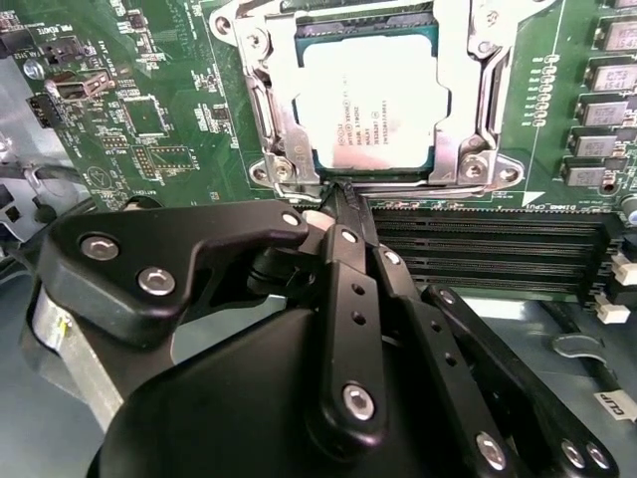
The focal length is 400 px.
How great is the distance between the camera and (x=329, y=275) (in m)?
0.10

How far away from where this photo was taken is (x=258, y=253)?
4.33 inches

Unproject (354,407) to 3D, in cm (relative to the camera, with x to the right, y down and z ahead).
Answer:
(0.6, 2.8, 6.4)

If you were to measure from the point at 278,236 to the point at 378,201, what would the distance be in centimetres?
6.4

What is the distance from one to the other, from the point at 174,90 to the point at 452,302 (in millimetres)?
126

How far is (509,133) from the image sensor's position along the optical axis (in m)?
0.13

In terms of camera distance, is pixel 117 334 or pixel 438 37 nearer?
pixel 117 334

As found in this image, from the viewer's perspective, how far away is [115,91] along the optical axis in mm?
157

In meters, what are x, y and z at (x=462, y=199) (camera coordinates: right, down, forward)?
(0.055, -0.014, 0.150)

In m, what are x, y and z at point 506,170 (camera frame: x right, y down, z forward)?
(0.067, -0.023, 0.139)

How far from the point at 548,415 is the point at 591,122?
3.32 inches

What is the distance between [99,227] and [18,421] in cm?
14.8

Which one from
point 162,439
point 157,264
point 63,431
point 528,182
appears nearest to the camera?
point 162,439

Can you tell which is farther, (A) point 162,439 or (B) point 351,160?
(B) point 351,160

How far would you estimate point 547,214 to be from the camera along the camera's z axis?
5.72 inches

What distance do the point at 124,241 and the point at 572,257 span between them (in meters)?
0.15

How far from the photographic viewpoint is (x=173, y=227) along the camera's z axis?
8.8 cm

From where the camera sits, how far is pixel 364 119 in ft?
0.43

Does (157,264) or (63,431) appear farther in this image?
(63,431)

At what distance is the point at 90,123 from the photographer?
6.71 inches

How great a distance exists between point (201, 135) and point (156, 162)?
0.096ft

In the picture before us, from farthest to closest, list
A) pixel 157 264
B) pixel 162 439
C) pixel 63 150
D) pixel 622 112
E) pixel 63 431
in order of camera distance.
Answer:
pixel 63 150 → pixel 63 431 → pixel 622 112 → pixel 157 264 → pixel 162 439

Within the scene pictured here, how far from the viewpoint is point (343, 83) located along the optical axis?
0.12 m
